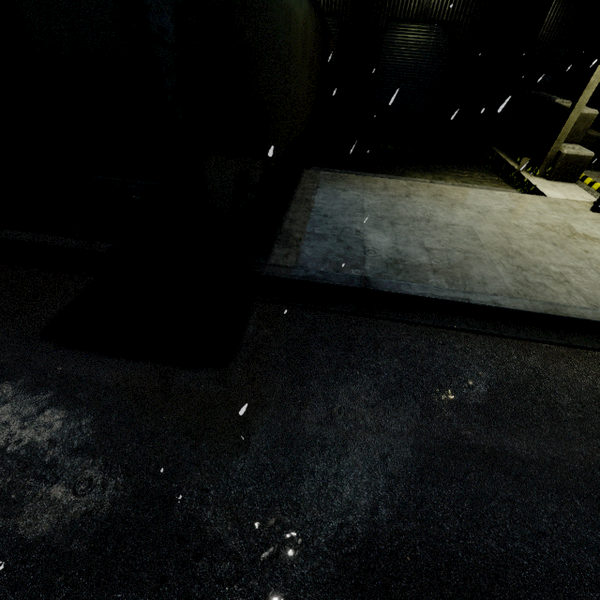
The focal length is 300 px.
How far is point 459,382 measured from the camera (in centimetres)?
405

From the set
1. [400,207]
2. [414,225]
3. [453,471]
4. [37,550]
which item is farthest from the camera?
[400,207]

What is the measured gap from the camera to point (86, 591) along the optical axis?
7.82 ft

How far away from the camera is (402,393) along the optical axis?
3.88 meters

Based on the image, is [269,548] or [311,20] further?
[311,20]

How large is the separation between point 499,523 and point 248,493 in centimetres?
243

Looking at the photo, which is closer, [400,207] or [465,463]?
[465,463]

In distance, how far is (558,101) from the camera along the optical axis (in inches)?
423

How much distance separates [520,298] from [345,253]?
3.03m

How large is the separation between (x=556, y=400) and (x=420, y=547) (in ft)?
8.97

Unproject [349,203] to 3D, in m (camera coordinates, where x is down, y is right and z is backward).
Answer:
(-2.37, 1.22, -7.41)

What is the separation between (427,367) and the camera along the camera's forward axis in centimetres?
420

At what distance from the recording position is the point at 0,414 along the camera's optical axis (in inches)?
133

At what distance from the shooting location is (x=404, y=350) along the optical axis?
441 cm

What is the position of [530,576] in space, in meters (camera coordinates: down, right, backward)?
(2.41, 2.00, -2.61)

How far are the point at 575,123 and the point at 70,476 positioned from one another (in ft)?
50.5

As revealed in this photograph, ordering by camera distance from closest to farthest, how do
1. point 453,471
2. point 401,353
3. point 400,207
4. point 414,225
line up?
1. point 453,471
2. point 401,353
3. point 414,225
4. point 400,207

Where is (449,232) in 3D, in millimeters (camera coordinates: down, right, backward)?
(-1477, 3294, -6609)

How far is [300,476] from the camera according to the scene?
121 inches

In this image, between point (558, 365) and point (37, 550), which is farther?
point (558, 365)

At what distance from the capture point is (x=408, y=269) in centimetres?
548

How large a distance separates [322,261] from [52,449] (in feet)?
14.6

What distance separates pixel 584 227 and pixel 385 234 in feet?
16.8
